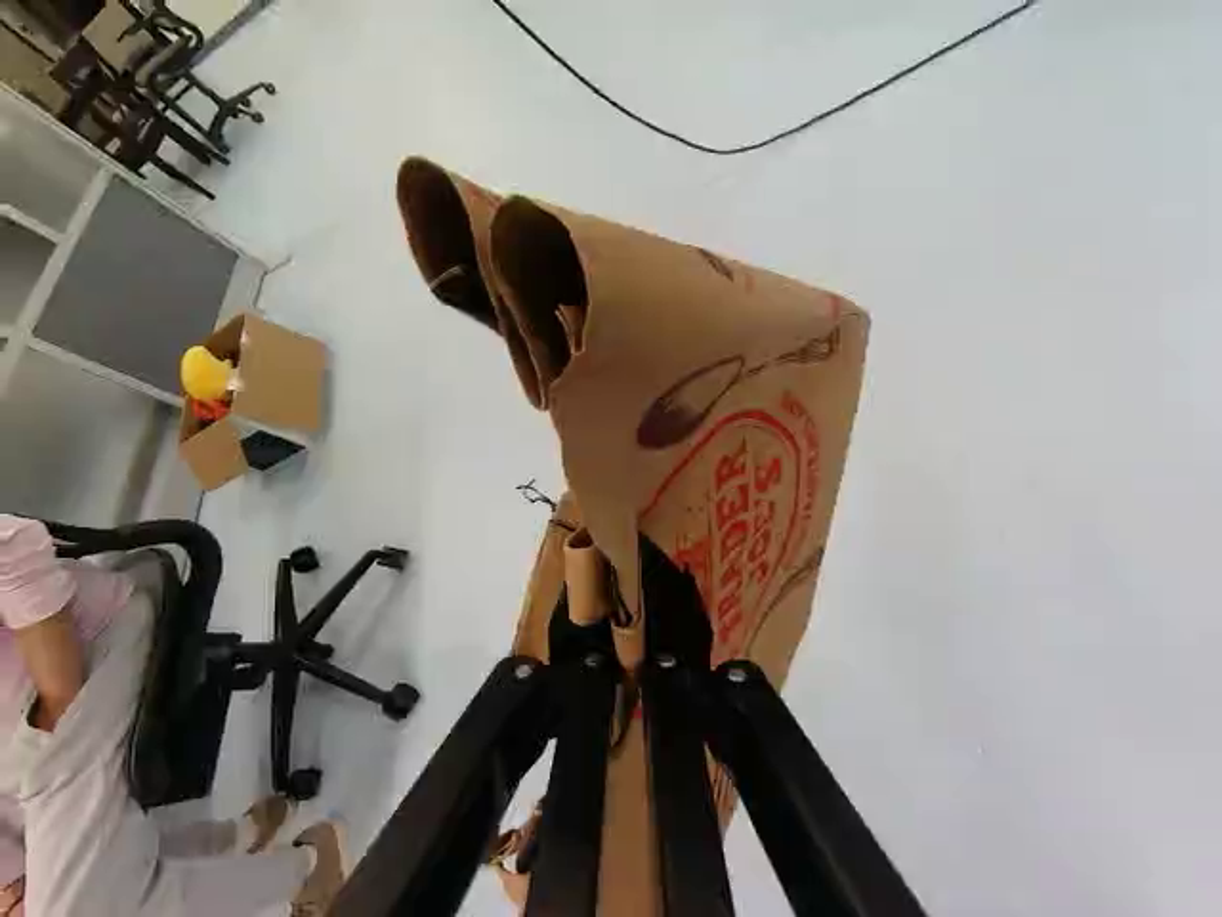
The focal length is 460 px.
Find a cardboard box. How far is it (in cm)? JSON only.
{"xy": [273, 421], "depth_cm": 149.0}
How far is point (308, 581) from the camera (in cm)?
146.2
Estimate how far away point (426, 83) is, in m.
2.365
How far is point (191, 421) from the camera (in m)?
1.535
